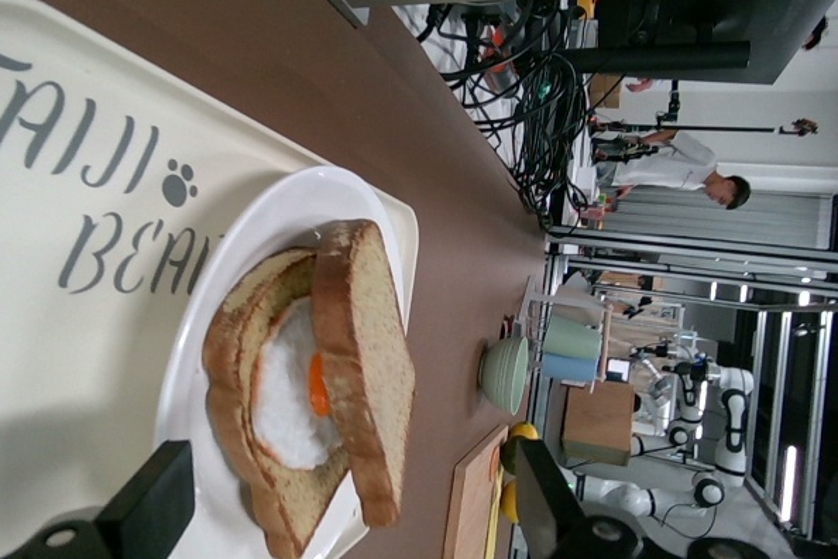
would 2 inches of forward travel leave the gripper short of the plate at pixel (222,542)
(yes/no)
Yes
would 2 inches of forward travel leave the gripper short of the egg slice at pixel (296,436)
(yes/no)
Yes
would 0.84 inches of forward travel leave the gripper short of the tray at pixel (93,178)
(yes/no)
Yes
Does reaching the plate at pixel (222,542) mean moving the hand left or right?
left
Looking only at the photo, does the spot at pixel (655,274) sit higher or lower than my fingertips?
Higher
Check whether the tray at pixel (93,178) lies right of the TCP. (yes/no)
No
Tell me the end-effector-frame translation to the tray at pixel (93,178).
Left by 3.7 inches, up by 3.3 inches, forward by 1.4 inches
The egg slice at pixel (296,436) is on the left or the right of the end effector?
left
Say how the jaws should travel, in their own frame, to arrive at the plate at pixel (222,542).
Left by 2.9 inches, down by 3.7 inches, forward by 3.8 inches
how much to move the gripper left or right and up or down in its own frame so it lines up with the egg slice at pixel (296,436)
Left by 1.4 inches, down by 1.6 inches
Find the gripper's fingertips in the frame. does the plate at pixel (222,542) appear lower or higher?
Lower
